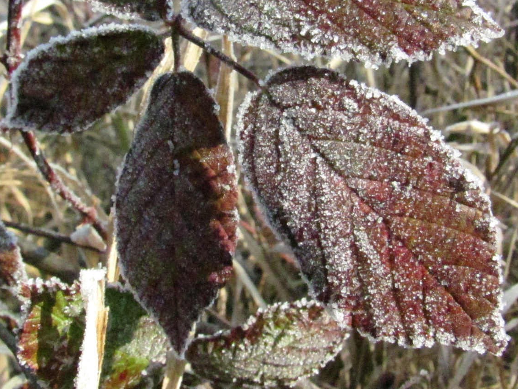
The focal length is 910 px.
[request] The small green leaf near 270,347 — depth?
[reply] About 18 cm.
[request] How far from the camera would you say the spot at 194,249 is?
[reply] About 14 cm from the camera.
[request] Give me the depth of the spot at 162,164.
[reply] It's about 14 cm away.
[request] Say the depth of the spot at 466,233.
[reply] Close to 14 cm.
